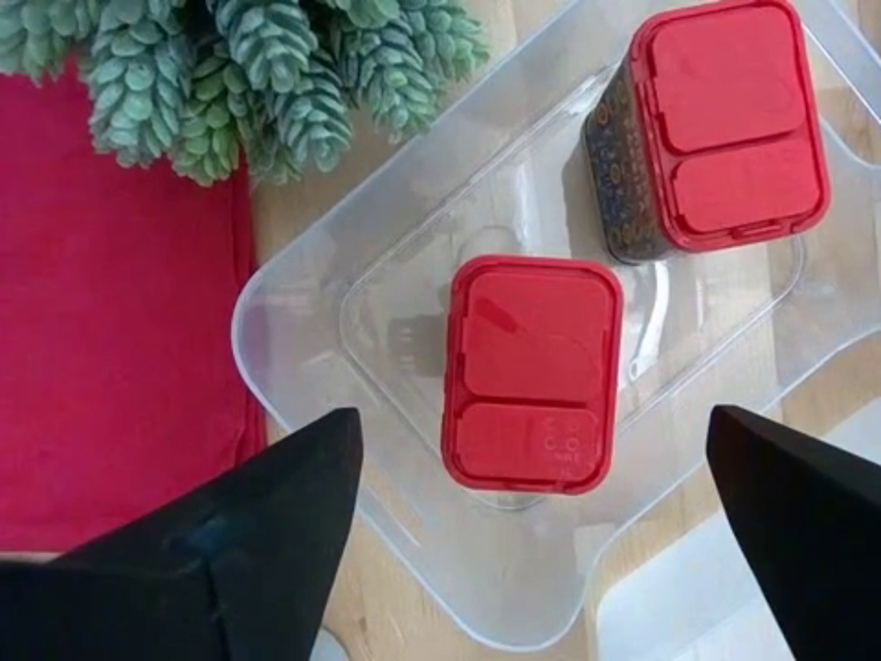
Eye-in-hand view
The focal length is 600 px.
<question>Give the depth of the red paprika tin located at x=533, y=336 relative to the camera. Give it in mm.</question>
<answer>Its depth is about 165mm.</answer>
